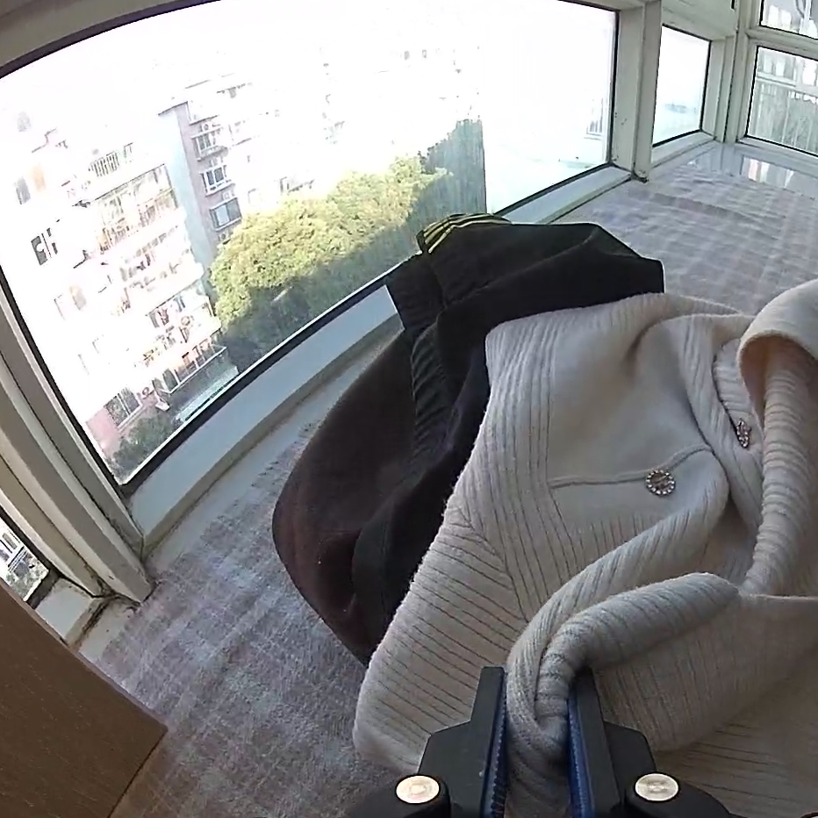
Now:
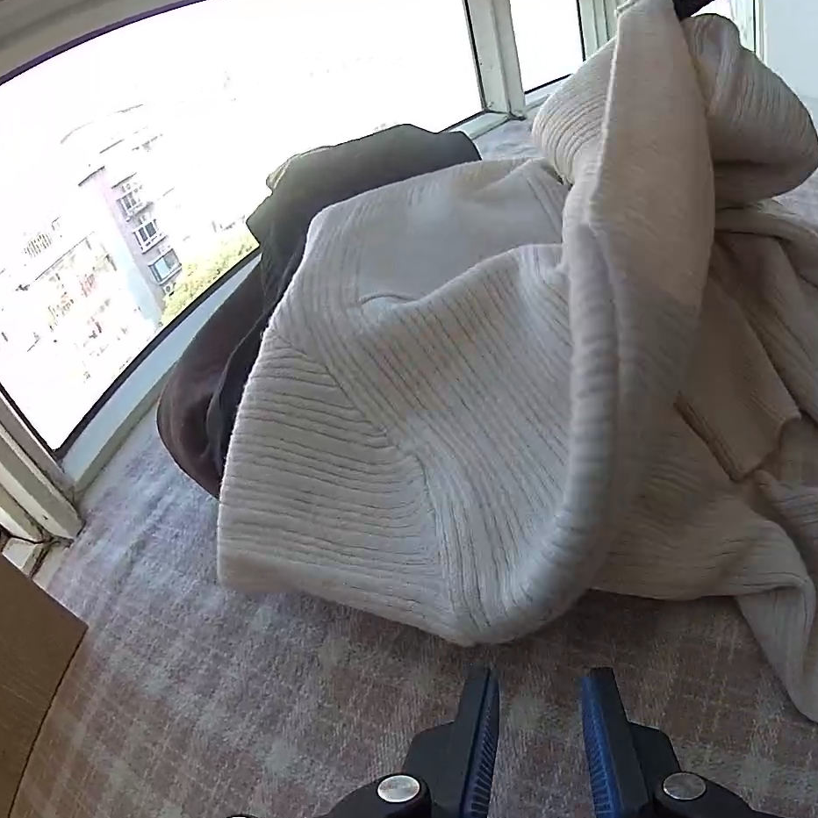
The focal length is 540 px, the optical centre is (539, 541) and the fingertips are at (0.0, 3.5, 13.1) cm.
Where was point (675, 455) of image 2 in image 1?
out of view
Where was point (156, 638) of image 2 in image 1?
[264, 777]
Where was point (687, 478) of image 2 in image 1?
out of view
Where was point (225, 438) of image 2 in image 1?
[387, 611]
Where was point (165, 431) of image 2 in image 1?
[287, 550]
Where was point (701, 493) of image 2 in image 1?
out of view
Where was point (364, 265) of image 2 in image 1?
[553, 434]
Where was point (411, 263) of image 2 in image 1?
[597, 440]
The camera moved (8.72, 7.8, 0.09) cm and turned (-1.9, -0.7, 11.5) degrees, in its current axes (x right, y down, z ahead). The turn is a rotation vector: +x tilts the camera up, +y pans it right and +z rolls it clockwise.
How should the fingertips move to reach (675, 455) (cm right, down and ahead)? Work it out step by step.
Match in image 1: out of view, so can't triangulate
Depth by eye ≈ 18.1 cm
Right of the camera = (x - centre x) · depth / focal length = (675 - 539) · 18.1 / 540 = 4.6 cm
Down from the camera = (y - centre y) · depth / focal length = (455 - 541) · 18.1 / 540 = -2.9 cm
Offset = (right, down, depth) - fingertips = (4.6, -2.9, 18.1) - (0.0, 3.5, 13.1) = (4.6, -6.4, 5.0) cm
Would the fingertips close on that exact spot? no
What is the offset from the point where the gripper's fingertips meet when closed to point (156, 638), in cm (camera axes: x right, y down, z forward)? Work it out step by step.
Match in image 1: (264, 777)
Lens distortion: too large to triangulate
Depth by eye ≈ 21.4 cm
Right of the camera ≈ -18.9 cm
Down from the camera ≈ 4.8 cm
Offset = (right, down, depth) - fingertips = (-18.9, 4.8, 21.4) - (0.0, 3.5, 13.1) = (-18.9, 1.3, 8.3) cm
Would the fingertips close on that exact spot? no
